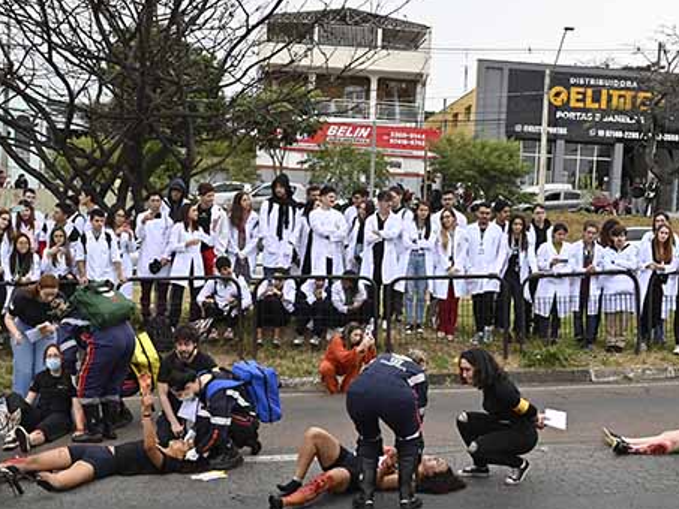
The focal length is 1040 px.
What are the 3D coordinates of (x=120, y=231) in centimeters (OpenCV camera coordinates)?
(-291, -31, 1379)

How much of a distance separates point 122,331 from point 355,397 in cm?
296

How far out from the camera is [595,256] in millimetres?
13955

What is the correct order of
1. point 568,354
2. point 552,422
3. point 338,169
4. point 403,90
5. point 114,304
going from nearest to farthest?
1. point 552,422
2. point 114,304
3. point 568,354
4. point 338,169
5. point 403,90

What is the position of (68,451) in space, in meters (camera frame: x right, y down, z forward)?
(-2.12, 1.54, 7.99)

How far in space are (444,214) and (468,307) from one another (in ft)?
4.60

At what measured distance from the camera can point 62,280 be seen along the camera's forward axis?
1263cm

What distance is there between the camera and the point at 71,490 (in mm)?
7720

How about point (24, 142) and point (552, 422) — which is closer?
point (552, 422)

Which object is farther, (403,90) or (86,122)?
(403,90)

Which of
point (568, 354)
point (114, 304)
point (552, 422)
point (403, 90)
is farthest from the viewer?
point (403, 90)

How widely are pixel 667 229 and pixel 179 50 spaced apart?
7.16m

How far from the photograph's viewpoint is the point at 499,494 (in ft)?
24.9

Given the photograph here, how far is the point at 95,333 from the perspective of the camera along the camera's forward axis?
931cm

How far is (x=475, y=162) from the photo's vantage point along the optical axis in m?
49.0

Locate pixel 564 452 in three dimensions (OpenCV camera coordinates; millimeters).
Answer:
(1929, 1703, 8821)

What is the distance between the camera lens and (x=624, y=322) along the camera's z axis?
13.7 m

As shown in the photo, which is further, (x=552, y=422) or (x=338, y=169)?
(x=338, y=169)

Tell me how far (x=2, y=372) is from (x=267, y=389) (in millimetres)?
5077

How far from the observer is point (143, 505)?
737 centimetres

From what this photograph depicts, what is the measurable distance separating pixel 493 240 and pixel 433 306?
4.22 ft

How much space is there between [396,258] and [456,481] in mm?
7120

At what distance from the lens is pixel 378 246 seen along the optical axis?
14.5 metres
